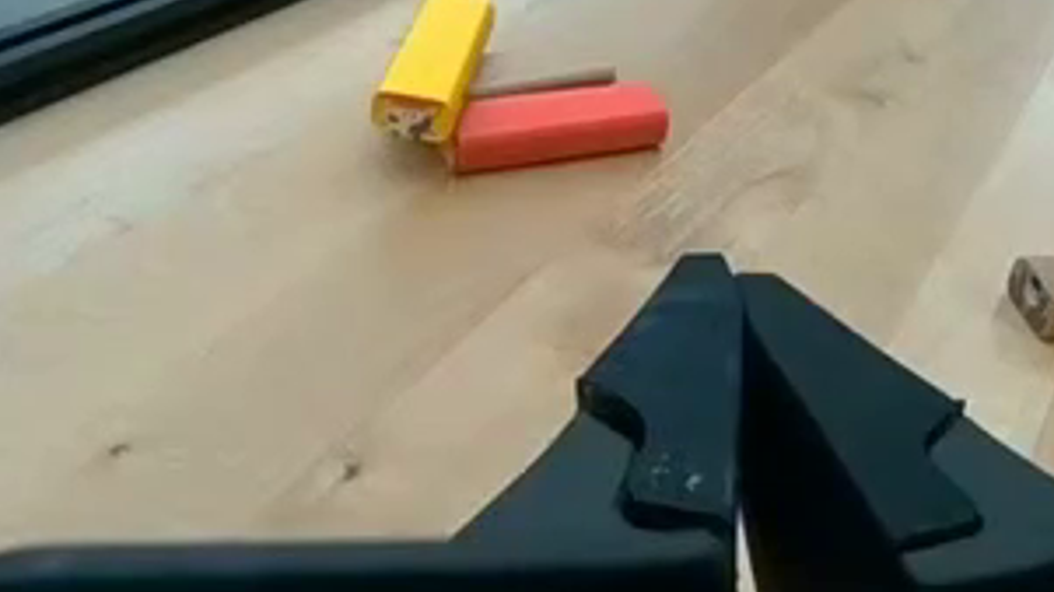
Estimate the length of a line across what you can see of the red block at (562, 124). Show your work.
True span: about 7.3 cm
Edge pixels: (458, 139), (666, 110)
Apparent span = sqrt((666 - 458)^2 + (139 - 110)^2) = 210 px
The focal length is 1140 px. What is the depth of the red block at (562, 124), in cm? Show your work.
Distance = focal length * true span / apparent span = 1140 * 7.3 / 210 = 39.6 cm
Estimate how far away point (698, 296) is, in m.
0.099
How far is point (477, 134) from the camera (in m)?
0.358
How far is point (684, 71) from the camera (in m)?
0.445
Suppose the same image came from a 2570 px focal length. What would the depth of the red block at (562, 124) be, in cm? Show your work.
Distance = focal length * true span / apparent span = 2570 * 7.3 / 210 = 89.3 cm
